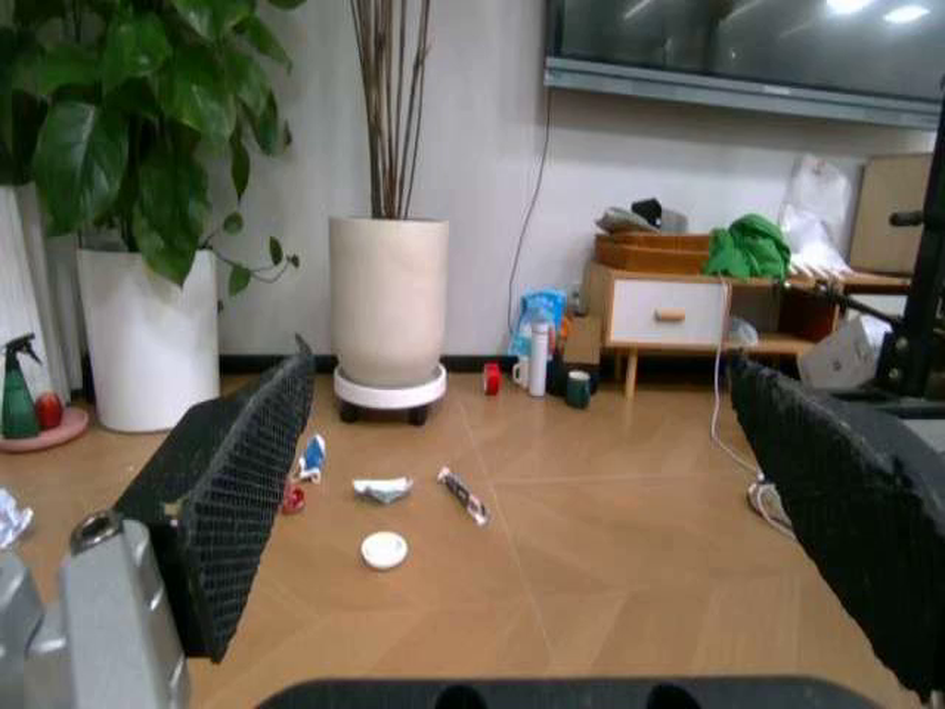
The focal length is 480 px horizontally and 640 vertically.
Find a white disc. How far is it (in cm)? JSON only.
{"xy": [386, 547], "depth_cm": 101.2}
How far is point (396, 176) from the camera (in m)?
1.557
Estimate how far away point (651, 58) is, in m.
1.890
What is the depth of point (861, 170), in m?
2.235
